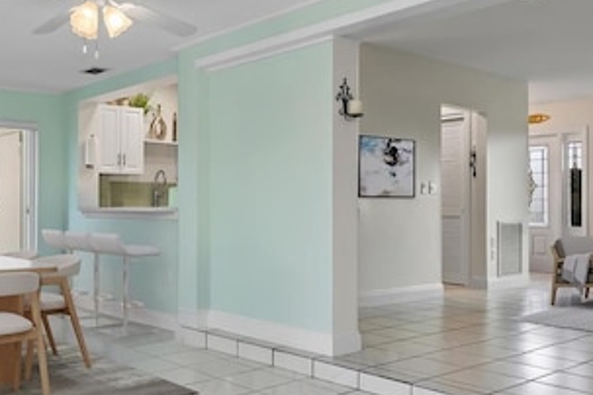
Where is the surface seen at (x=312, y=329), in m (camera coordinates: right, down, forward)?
(0.09, 0.96, 4.81)

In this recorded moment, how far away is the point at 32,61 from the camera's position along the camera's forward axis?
5.97 metres

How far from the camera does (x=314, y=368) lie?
4557 mm

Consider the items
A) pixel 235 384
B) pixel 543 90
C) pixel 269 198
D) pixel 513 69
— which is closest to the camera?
pixel 235 384

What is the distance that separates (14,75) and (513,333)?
5.38 meters

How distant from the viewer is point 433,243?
25.5 ft

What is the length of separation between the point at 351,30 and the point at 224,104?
4.53ft

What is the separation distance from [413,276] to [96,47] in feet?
14.0

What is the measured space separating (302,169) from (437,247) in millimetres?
3387

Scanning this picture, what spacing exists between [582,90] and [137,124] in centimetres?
607

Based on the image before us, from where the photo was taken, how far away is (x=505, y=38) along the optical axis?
6.47 meters

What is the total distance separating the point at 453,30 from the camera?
6.14 m

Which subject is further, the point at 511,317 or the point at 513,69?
the point at 513,69

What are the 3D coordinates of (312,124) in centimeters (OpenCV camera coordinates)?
(9, -53, 481)

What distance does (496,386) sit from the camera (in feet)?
13.6

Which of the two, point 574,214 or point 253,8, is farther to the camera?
point 574,214

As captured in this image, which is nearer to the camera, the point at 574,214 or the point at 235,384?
the point at 235,384

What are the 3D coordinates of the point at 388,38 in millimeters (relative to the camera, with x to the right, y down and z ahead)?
(818, -1490, 6373)

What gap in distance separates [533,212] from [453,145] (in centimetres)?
270

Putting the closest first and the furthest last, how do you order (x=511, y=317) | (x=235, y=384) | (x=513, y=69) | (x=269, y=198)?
(x=235, y=384)
(x=269, y=198)
(x=511, y=317)
(x=513, y=69)

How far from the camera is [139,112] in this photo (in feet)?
24.7

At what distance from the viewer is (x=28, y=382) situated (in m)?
4.08

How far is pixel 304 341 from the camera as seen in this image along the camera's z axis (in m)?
4.85
